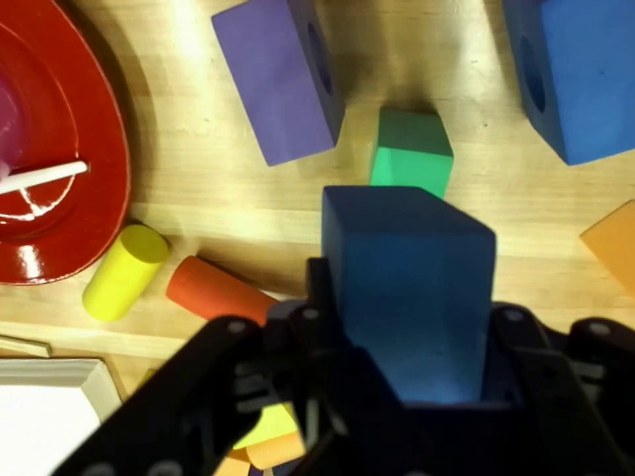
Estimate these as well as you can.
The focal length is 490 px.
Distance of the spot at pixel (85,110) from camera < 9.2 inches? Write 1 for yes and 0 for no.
0
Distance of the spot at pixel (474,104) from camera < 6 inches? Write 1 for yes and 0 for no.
0
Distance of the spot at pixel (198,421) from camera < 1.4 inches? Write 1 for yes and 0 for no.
0
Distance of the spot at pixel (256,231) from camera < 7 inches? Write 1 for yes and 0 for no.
0
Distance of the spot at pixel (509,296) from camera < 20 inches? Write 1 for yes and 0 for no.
1
